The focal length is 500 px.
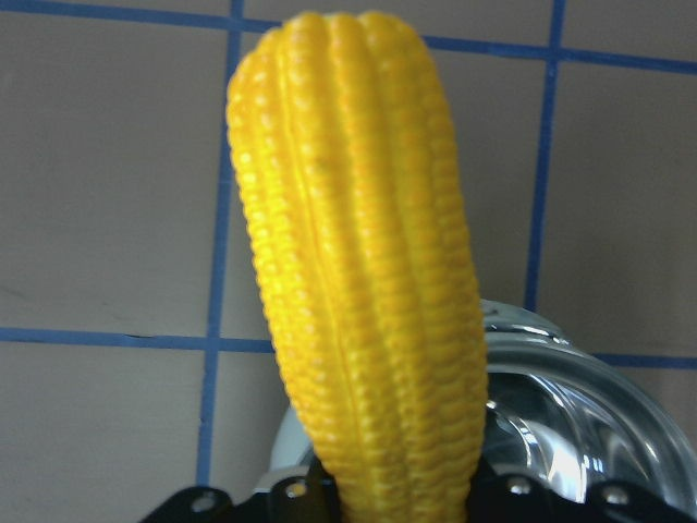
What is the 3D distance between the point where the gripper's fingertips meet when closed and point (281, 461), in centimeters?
7.8

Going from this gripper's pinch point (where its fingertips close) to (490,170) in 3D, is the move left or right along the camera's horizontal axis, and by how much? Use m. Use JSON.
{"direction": "right", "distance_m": 0.094}

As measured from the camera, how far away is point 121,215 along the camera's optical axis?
0.367m

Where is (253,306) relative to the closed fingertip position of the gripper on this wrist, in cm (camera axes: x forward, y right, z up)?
(21.5, -8.6, 2.4)

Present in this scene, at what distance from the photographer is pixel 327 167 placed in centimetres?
9.5

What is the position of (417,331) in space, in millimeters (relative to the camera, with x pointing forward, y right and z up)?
(103, 13, -14)

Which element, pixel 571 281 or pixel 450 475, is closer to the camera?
pixel 450 475

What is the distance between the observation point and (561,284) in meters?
0.395

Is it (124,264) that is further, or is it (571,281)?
(571,281)

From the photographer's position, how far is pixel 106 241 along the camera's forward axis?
0.366 metres

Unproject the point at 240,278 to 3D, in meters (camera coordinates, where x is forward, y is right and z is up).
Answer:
(0.375, -0.084, -0.013)

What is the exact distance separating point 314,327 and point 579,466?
11.26 inches

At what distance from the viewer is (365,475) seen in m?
0.111

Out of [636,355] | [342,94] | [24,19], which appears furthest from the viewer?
[636,355]

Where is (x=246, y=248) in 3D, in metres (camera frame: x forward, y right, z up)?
(0.375, -0.079, 0.009)

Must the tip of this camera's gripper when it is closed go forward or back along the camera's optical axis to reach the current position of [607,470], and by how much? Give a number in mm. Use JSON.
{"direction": "forward", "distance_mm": 144}

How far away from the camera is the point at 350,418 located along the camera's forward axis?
0.353ft

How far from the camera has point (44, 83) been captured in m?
0.360

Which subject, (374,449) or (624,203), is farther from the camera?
(624,203)

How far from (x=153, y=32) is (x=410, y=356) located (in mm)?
358

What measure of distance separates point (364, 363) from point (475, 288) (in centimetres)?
3.0

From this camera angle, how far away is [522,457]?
33.7cm

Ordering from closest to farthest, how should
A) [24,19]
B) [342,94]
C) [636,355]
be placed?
1. [342,94]
2. [24,19]
3. [636,355]

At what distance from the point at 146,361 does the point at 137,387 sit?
0.067 feet

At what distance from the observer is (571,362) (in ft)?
0.886

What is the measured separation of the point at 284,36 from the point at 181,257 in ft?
0.985

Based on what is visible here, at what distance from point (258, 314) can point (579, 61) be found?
1.034 feet
